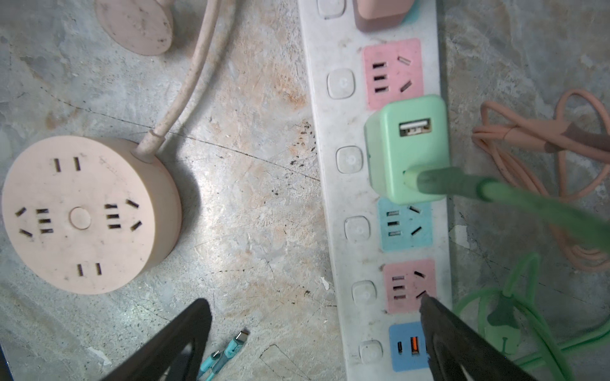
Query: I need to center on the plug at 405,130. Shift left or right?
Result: right
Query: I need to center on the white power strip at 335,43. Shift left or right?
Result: right
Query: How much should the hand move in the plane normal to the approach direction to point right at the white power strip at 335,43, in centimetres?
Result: 1.4 to the right, then 10.2 up
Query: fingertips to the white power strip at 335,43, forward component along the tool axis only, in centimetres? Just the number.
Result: 8.3
